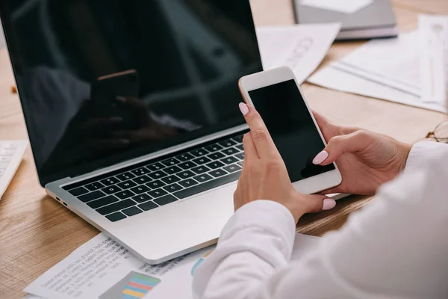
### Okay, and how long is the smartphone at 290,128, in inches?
5.7 inches

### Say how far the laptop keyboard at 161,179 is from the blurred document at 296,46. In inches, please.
17.4 inches

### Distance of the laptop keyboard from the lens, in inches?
40.8 inches

